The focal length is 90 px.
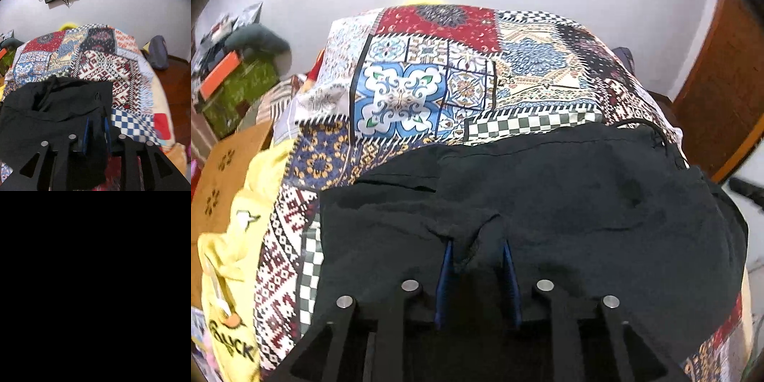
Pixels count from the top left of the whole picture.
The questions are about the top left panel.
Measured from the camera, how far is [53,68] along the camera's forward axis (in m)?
0.319

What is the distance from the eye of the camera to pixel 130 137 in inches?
6.69

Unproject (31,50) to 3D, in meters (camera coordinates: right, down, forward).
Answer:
(-0.356, -0.252, 0.363)

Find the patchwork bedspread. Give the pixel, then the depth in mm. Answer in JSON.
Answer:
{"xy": [105, 66], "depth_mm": 281}

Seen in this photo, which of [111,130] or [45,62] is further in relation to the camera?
[45,62]

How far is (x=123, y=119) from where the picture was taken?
194 mm

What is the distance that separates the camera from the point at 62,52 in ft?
1.194

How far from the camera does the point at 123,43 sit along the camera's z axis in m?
0.342

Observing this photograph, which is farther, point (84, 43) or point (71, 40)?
point (71, 40)

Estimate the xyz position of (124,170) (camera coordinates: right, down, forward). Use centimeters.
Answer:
(1.9, 5.0, 4.3)

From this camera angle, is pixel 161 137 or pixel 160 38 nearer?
pixel 161 137

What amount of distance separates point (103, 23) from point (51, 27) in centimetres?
72.2

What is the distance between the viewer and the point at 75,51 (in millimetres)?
311

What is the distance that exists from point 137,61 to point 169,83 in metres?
0.891

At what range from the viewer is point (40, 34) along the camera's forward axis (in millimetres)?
951

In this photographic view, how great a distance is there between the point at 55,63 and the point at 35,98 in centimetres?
23.6

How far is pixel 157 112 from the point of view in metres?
0.232

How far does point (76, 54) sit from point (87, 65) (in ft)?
0.224
